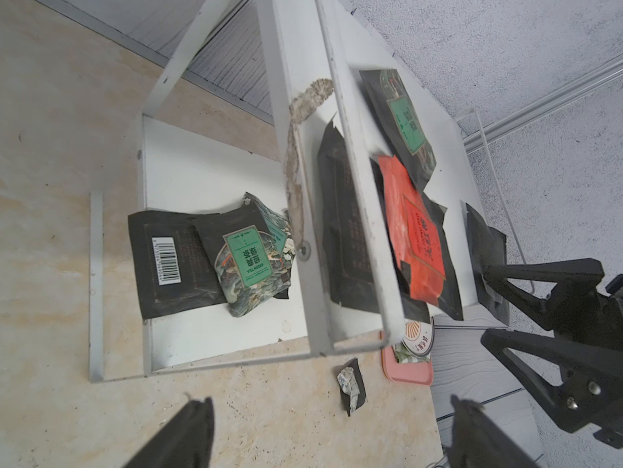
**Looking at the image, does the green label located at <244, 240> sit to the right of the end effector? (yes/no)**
No

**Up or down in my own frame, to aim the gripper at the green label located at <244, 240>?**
down

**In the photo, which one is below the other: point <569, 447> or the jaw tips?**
Point <569, 447>

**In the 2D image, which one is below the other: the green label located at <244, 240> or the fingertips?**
The fingertips

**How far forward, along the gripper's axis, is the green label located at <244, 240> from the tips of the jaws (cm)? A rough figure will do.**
19

